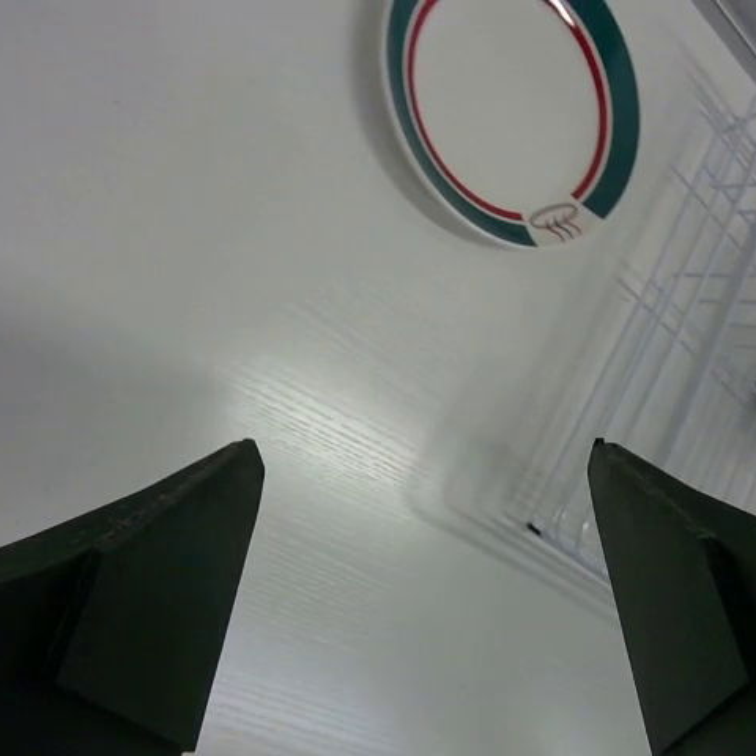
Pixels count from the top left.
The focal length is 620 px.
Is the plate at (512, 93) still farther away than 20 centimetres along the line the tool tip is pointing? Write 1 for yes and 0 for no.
1
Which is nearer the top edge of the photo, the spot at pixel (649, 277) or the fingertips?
The spot at pixel (649, 277) is closer to the top edge than the fingertips.
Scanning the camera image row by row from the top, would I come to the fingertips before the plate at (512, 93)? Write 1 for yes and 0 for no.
0.
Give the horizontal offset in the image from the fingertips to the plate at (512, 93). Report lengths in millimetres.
Probably 50 millimetres right.
